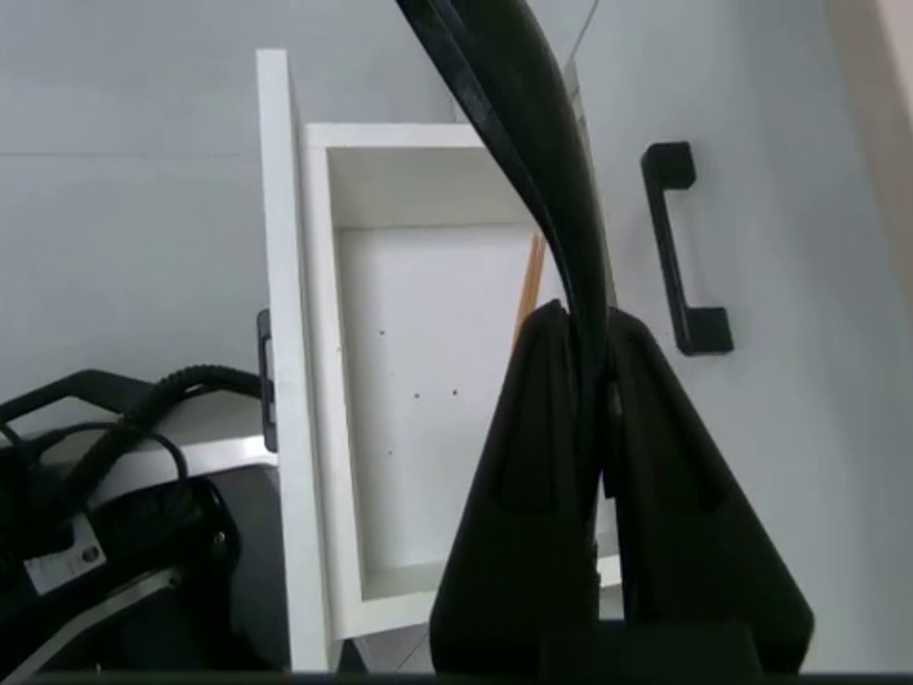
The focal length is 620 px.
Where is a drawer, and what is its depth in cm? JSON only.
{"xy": [398, 219], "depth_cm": 53.6}
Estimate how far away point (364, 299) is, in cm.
53.5
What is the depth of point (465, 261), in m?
0.556
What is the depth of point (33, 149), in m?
0.840
